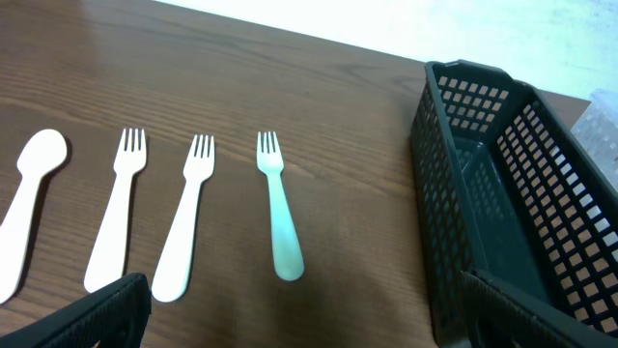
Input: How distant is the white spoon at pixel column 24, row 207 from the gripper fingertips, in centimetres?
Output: 26 centimetres
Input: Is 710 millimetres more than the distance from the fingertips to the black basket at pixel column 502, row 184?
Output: Yes
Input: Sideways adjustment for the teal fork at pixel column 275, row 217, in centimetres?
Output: Left by 3 centimetres
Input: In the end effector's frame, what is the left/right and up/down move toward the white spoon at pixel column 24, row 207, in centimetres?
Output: Left by 22 centimetres / down by 5 centimetres
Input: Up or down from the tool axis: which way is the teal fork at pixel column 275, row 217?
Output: Down
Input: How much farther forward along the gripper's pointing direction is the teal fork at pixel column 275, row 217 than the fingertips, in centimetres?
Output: 16 centimetres
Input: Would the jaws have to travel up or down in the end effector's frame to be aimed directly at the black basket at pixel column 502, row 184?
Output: Down
